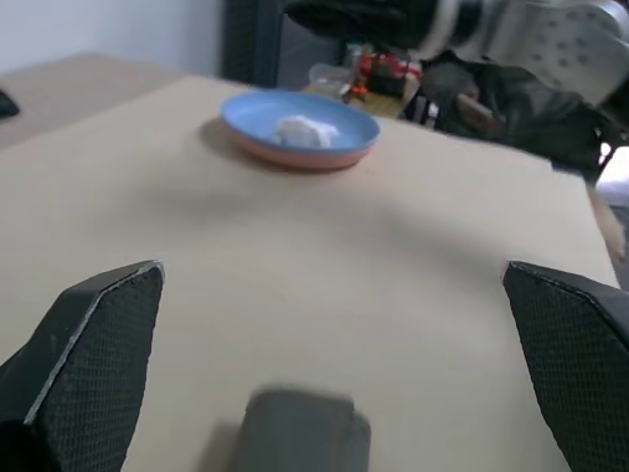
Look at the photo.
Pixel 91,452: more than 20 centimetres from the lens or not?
nope

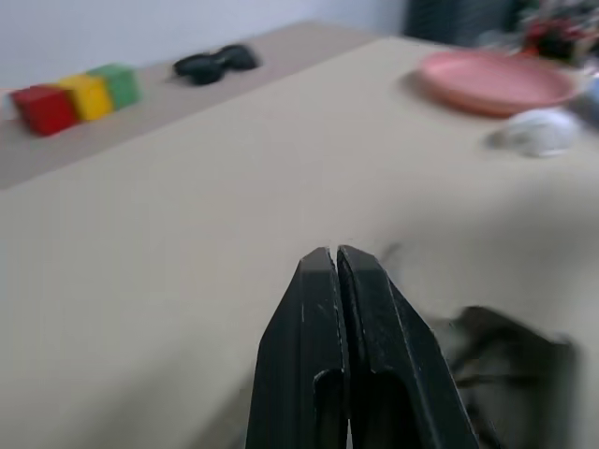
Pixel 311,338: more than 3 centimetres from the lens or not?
yep

